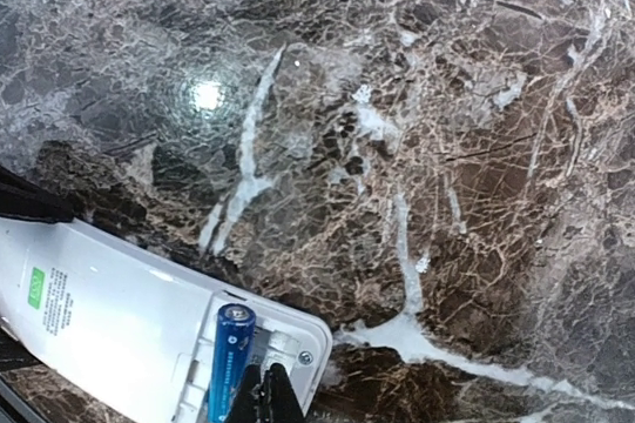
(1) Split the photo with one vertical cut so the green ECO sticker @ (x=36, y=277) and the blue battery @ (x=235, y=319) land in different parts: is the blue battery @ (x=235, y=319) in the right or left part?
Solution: right
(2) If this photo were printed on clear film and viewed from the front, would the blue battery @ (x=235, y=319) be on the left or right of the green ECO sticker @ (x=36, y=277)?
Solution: right
